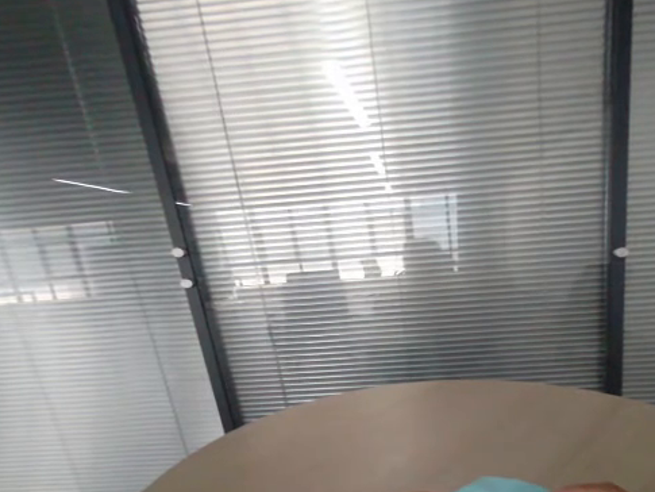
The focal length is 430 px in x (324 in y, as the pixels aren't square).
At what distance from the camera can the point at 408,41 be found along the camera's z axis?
6.795 feet

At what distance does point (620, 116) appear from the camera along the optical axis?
1031 mm

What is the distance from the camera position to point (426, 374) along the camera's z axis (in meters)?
1.766

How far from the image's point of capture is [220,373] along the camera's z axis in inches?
48.48

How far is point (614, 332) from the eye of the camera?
1.022 metres

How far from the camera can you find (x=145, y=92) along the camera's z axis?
1.230m

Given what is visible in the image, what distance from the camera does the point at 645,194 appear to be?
103.1 cm

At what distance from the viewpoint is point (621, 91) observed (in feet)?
3.395

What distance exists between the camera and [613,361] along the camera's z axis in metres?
1.023
